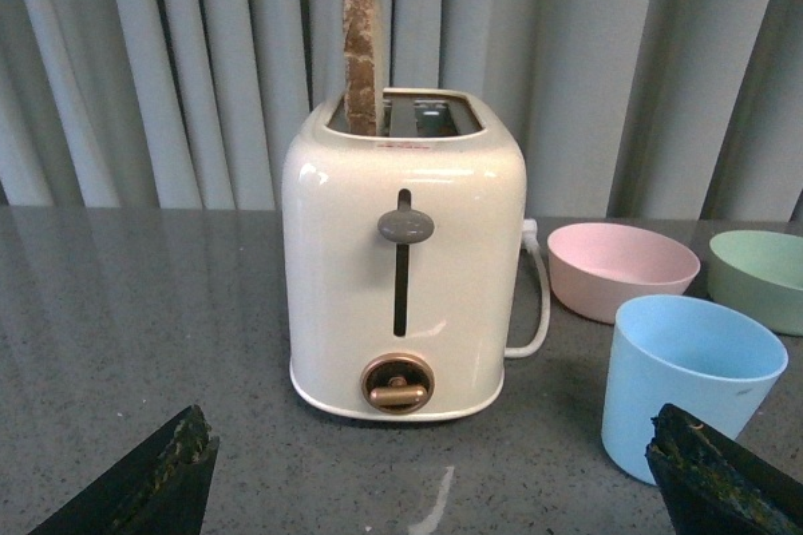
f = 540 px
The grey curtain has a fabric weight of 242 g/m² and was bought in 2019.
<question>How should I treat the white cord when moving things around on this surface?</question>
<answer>Keep the gripper clear of the cord and avoid pulling or snagging it.</answer>
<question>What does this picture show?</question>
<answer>A cream toaster with a slice of bread sticking out stands on a dark speckled surface, with a light blue cup, a pink bowl and a green bowl to its right and a grey curtain behind.</answer>
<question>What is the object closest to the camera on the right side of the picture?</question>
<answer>It is a light blue cup.</answer>
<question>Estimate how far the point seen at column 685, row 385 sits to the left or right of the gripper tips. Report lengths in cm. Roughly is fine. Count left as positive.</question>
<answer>-13</answer>
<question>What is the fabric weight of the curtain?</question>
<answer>The curtain's fabric weight is 242 g/m².</answer>
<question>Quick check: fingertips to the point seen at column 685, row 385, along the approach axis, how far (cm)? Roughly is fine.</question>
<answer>11</answer>
